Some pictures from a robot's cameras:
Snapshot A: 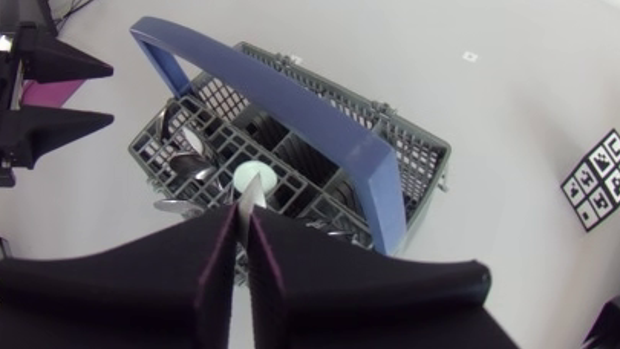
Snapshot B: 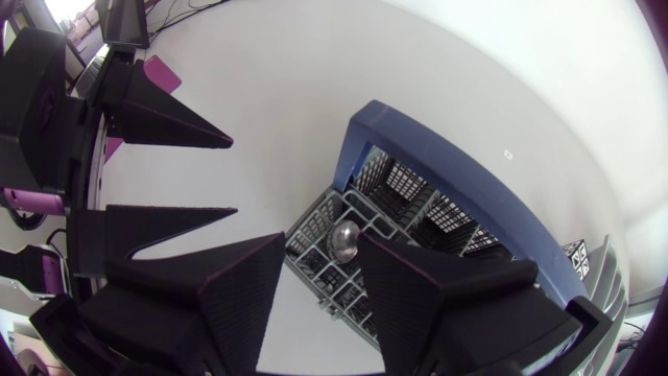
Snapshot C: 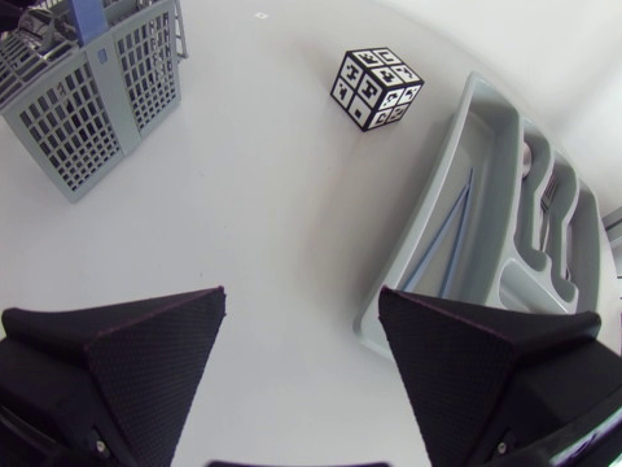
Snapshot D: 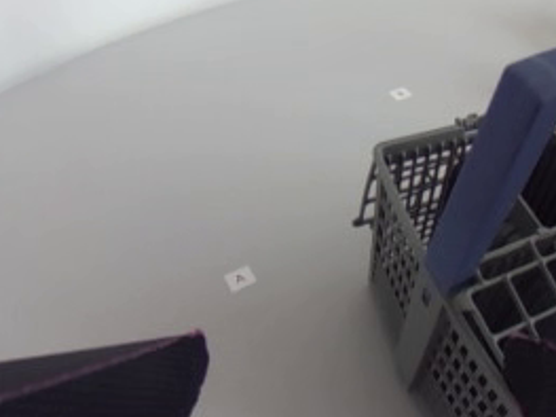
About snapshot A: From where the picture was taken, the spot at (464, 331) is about 4.5 cm away.
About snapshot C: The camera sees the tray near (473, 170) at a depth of 30.0 cm.
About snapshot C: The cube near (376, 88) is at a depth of 23.7 cm.
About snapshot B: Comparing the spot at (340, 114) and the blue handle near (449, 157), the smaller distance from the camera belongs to the blue handle near (449, 157).
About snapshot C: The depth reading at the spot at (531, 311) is 23.1 cm.
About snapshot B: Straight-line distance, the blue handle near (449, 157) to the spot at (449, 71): 43.3 cm.
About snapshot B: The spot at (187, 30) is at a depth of 51.9 cm.
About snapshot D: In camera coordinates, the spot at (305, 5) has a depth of 55.7 cm.
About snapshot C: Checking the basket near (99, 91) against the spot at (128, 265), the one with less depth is the basket near (99, 91).
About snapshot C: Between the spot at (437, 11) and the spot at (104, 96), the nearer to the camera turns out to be the spot at (104, 96).
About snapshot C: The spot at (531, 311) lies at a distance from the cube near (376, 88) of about 26.9 cm.
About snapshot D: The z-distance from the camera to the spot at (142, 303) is 31.3 cm.
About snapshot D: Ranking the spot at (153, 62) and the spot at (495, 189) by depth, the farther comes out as the spot at (153, 62).
